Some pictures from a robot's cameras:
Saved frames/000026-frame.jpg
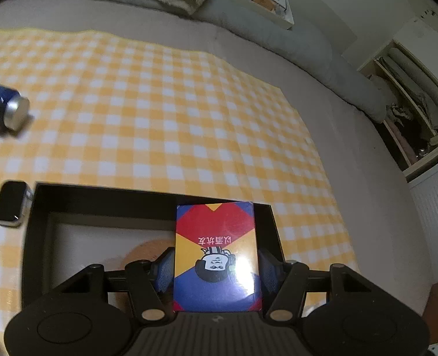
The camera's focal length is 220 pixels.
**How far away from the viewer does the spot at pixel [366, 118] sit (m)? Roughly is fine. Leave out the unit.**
1.07

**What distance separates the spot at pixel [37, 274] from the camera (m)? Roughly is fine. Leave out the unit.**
0.10

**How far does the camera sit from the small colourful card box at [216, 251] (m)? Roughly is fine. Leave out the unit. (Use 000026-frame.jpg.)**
0.13

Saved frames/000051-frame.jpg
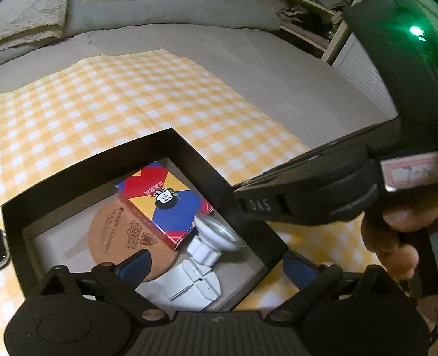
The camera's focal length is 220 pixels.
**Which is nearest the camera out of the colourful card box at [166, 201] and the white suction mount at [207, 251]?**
white suction mount

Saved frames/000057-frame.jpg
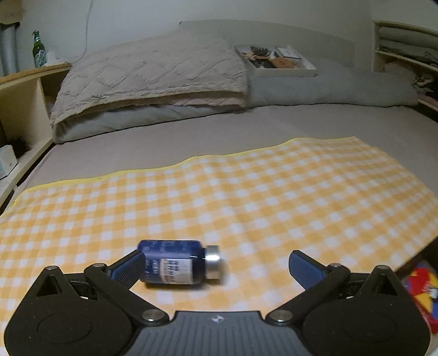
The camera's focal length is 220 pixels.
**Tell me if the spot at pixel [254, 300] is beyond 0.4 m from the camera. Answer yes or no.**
No

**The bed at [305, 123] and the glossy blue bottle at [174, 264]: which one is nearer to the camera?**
glossy blue bottle

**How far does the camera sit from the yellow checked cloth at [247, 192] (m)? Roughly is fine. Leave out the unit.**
0.38

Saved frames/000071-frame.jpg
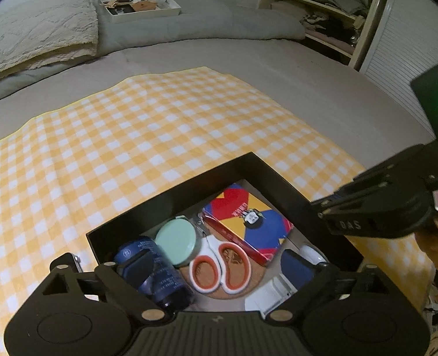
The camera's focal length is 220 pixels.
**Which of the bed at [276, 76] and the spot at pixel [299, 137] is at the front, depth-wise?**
spot at pixel [299, 137]

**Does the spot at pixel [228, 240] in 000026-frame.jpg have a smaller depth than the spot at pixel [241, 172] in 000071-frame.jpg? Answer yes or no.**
Yes

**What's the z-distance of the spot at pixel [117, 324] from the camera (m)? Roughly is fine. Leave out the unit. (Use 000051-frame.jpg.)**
0.05

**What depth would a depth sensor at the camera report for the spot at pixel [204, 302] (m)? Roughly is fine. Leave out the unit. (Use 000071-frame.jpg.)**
0.19

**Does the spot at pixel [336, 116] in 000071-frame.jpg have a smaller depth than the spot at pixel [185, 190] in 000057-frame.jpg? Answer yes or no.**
No

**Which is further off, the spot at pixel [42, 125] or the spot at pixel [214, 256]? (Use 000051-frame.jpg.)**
spot at pixel [42, 125]

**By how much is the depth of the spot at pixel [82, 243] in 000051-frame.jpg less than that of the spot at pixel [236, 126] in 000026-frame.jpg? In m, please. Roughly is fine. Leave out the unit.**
0.17

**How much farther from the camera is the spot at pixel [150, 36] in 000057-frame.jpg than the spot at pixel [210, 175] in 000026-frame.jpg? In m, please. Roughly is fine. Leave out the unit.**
0.58

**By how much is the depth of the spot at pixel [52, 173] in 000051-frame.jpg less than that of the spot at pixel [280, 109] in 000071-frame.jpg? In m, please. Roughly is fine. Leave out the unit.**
0.27

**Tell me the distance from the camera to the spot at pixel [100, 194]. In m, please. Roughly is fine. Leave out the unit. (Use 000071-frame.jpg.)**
0.26

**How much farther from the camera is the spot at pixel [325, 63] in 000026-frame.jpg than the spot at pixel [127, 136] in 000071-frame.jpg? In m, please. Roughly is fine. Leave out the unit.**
0.52

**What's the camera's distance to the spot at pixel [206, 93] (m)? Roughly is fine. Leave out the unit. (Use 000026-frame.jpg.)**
0.36

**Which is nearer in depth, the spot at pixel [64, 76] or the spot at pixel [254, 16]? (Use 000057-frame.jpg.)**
spot at pixel [64, 76]

